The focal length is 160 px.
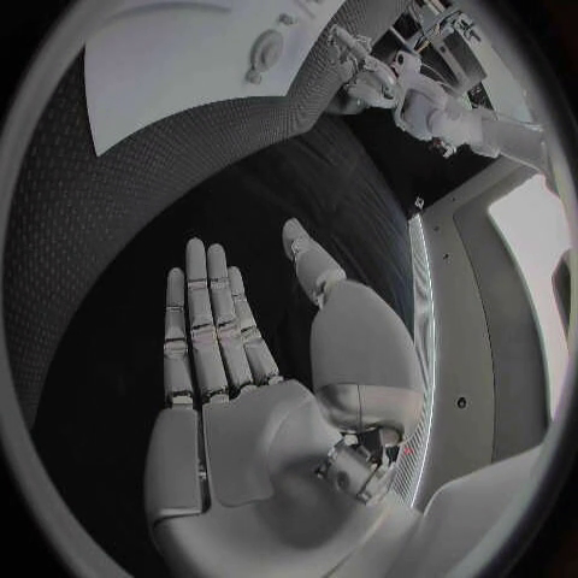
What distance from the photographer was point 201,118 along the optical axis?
17.7 cm

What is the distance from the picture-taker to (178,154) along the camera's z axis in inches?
7.56

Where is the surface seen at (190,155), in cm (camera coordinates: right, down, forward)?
(-16.3, -18.3, 21.8)

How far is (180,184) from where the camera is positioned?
244mm

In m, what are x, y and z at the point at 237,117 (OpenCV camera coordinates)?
(-0.092, -0.267, 0.243)

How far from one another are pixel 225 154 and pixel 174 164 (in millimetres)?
147

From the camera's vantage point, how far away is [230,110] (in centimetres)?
21.3

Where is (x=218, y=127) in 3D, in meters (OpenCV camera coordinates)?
(-0.118, -0.231, 0.222)

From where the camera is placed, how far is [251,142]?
362 millimetres

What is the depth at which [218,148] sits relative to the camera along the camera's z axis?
271 millimetres

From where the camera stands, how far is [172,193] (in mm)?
239

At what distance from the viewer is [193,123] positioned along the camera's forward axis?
0.563 feet

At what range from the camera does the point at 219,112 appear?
0.648 feet
